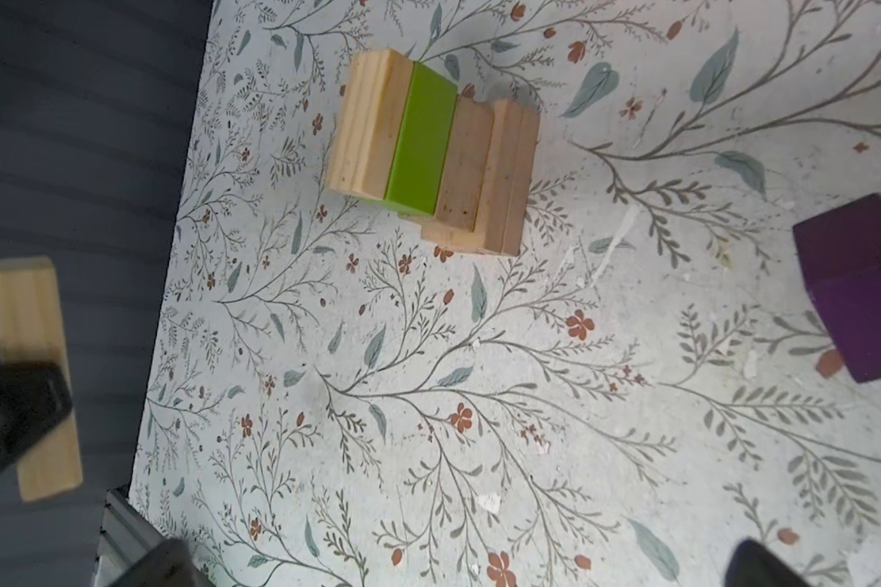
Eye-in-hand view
In a left-right mirrored copy of the photo, which side of the purple block at <866, 284> is the tan block at <465, 165> on, right or left? -> Right
If this image loads line by line from the top down, which of the purple block at <866, 284> or the lime green block at <433, 93> appears on screen first? -> The lime green block
In a list sorted by increasing x-coordinate, would an object exactly at the image centre come after or before the purple block at <866, 284>? -> Before
Were the two exactly the same model, which would appear tinier in this gripper's view, the purple block at <866, 284> or the tan block at <465, 165>? -> The tan block
